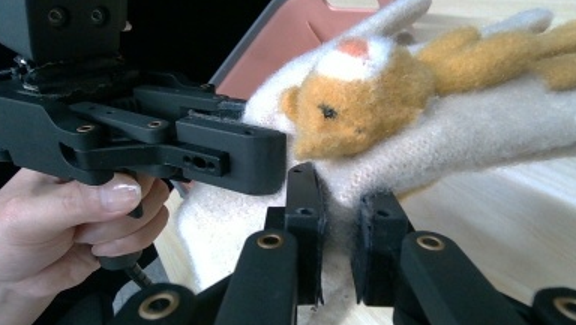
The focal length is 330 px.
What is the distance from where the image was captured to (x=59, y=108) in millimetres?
127

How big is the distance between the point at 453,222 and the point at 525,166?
0.207 ft

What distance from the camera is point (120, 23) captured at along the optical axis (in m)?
0.178

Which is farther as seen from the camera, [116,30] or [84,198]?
[116,30]

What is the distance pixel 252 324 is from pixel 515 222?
0.771 ft

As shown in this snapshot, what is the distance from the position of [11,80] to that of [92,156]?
0.070m

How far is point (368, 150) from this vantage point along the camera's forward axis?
9.2cm

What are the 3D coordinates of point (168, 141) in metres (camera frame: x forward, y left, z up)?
(0.125, 0.045, 0.008)

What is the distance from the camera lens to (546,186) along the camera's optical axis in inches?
8.37

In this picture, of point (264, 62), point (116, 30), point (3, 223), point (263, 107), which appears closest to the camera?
point (263, 107)

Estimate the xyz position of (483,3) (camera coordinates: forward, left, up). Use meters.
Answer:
(0.315, -0.194, 0.157)

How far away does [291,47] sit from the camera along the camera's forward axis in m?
0.434

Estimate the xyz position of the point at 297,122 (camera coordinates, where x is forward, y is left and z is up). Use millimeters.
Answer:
(111, -3, 14)

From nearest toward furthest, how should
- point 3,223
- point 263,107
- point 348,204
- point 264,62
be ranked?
point 348,204 < point 263,107 < point 3,223 < point 264,62

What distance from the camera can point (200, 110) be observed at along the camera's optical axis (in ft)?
0.529

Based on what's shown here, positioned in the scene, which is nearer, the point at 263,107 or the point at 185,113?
the point at 263,107

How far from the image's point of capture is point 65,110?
12.9 cm

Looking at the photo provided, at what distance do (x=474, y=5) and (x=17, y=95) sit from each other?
373mm

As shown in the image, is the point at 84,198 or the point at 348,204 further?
the point at 84,198

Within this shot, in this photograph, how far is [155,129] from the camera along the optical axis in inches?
4.71

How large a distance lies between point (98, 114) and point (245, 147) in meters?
0.061

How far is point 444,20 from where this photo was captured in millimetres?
333

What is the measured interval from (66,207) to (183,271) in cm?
27.7
